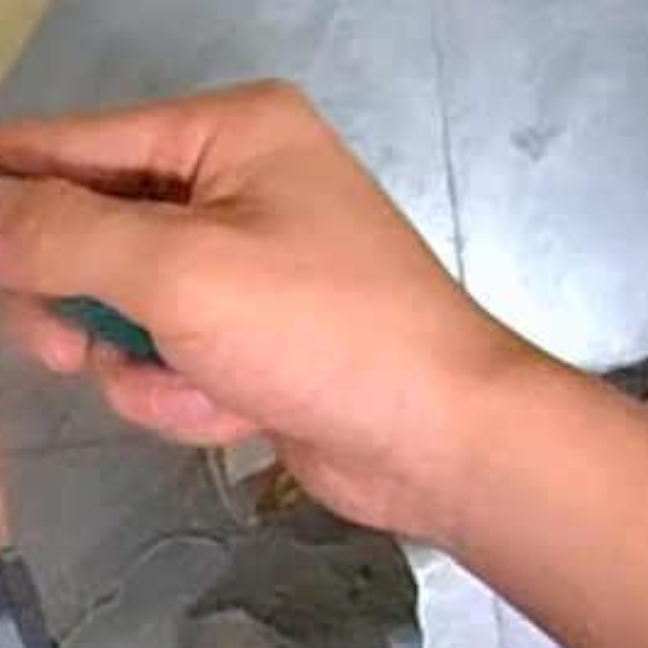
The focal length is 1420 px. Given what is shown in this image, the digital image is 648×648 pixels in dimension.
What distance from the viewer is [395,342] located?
276 mm

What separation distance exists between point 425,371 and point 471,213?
0.949 metres

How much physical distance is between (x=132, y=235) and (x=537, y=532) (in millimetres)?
96

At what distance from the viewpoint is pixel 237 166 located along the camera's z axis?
0.292 m

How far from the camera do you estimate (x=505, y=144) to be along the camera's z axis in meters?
1.204

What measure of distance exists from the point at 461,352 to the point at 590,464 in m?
0.032

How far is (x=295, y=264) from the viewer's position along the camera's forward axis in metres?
0.276

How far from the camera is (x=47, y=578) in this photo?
1.210 metres

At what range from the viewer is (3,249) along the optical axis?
0.936ft

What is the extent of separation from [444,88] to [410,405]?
3.093ft

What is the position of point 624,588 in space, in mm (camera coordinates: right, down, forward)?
(56, 49, 275)

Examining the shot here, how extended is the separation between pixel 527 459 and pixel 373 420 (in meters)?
0.030

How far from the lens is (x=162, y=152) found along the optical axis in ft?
0.993

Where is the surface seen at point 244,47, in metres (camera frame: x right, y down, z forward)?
(-0.066, -0.231, 1.174)

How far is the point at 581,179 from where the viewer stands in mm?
1216

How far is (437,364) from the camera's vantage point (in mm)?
275

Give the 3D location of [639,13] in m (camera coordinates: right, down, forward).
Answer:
(0.266, -0.262, 1.195)

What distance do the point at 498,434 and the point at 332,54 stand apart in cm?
94.2
